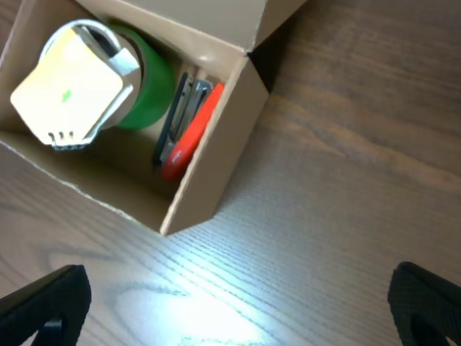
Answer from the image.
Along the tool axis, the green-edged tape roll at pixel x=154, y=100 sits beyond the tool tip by 21.6 cm.
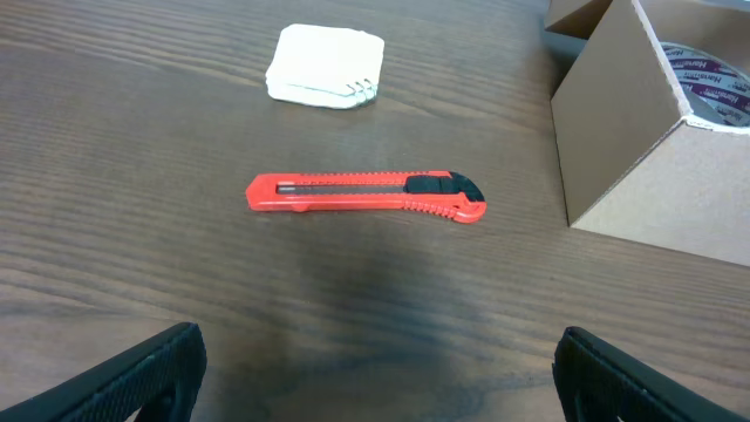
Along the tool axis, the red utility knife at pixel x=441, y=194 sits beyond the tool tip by 15.1 cm.
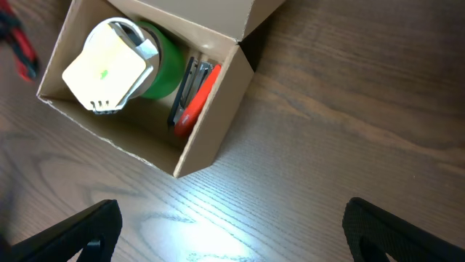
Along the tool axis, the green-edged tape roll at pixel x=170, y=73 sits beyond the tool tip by 21.7 cm.
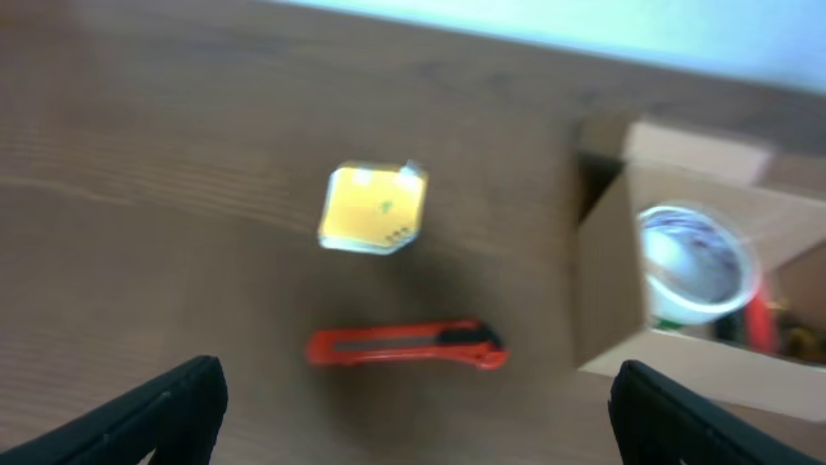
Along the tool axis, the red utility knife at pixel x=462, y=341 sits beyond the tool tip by 17.8 cm.
